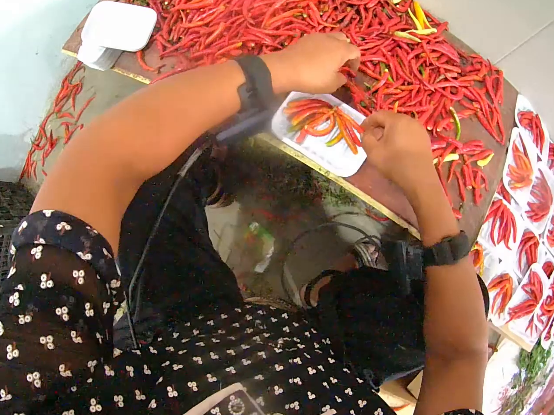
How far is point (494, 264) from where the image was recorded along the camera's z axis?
37.2cm

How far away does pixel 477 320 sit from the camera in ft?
0.675

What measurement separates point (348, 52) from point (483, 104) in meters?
0.277

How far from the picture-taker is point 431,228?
0.241m

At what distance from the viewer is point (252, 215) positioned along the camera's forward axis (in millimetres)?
657

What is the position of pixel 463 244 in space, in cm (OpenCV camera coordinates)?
(19.8, 3.4, 23.5)

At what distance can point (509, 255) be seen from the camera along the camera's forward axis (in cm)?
36.7

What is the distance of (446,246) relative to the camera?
0.237 metres

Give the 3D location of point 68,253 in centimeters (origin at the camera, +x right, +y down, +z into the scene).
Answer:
(-11.8, 2.3, 11.8)

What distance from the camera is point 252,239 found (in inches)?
25.70

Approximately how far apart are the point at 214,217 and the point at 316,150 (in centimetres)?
37.2

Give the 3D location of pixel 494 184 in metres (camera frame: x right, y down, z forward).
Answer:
(0.372, -0.050, 0.349)

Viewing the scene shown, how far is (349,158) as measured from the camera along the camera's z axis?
36.4 centimetres

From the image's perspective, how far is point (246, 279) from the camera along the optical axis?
2.145ft
